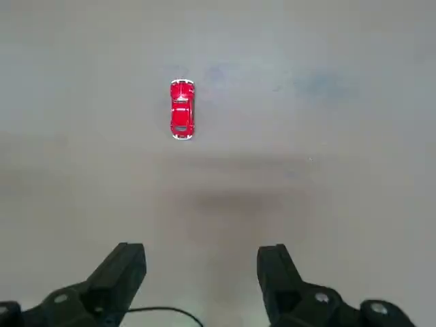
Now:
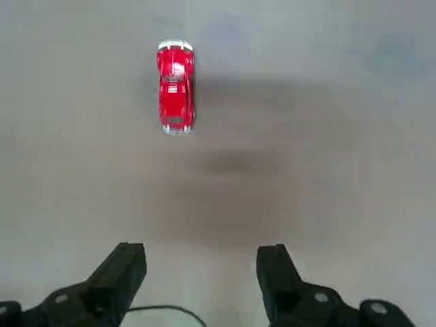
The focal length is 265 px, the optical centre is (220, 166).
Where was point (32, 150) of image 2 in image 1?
[76, 153]
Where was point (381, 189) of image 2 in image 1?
[330, 175]
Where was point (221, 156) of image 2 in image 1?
[213, 153]
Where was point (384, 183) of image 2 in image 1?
[331, 170]
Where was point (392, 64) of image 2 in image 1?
[321, 87]
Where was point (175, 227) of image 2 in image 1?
[179, 212]
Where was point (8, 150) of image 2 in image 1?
[58, 154]
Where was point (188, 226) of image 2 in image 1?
[189, 211]
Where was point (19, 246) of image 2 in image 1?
[53, 235]
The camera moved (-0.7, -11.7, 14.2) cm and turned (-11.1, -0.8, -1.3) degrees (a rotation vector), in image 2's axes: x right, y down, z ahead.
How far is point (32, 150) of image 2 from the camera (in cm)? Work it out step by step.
Match in image 1: (76, 153)
Lens distortion: small
Corrected for the turn = (76, 153) rotated by (11.1, 0.8, 1.3) degrees = (77, 97)
Shift in y = 97 - 150 = -53 px
Pixels from centre = 97 - 166 = -69 px
Depth = (focal length * move down - pixels from centre * move ahead) / shift = (265 * (-11.7) - (-69) * 14.2) / (-53) = (-3100.5 - (-979.8)) / (-53) = -2120.7 / (-53) = 40.0 cm
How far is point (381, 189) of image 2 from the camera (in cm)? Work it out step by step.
Match in image 1: (330, 175)
Lens distortion: small
Corrected for the turn = (330, 175) rotated by (11.1, 0.8, 1.3) degrees = (336, 126)
Shift in y = 126 - 189 = -63 px
Pixels from centre = 126 - 166 = -40 px
Depth = (focal length * move down - pixels from centre * move ahead) / shift = (265 * (-11.7) - (-40) * 14.2) / (-63) = (-3100.5 - (-568)) / (-63) = -2532.5 / (-63) = 40.2 cm
